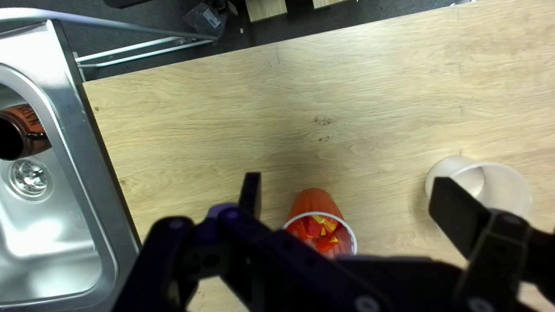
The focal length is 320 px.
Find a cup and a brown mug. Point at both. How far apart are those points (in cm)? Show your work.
Cup: at (490, 180), depth ~ 46.7 cm
Brown mug: at (24, 140), depth ~ 56.3 cm
Difference in the image plane ~ 76.4 cm
Depth difference = 56.3 - 46.7 = 9.6 cm
Distance = sqrt(difference in the image plane**2 + depth difference**2) = sqrt(76.4**2 + 9.6**2) = 77.0 cm
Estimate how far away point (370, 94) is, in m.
0.450
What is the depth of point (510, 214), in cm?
11.8
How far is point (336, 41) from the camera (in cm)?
43.2
